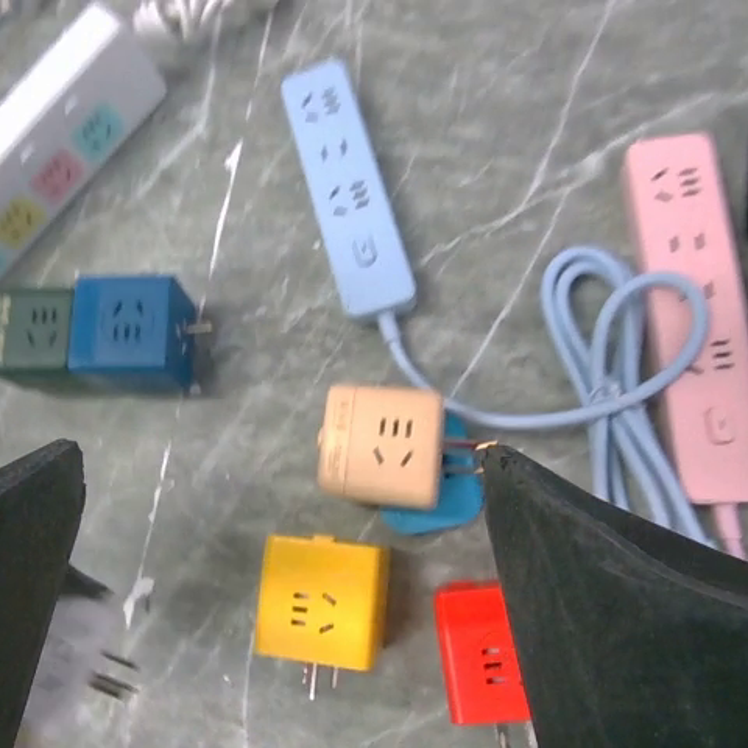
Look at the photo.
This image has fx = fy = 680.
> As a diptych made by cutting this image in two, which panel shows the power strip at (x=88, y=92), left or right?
left
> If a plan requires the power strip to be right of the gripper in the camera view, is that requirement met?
no
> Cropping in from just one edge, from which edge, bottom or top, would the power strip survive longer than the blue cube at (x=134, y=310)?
bottom
